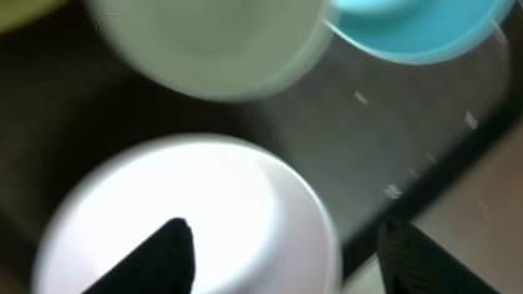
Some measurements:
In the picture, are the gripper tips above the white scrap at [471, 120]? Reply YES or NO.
NO

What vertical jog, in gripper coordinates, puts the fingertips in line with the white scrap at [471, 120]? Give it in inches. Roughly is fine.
down 2 in

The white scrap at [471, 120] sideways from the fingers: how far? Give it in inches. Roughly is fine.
right 5 in

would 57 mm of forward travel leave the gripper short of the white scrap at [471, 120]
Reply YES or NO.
YES

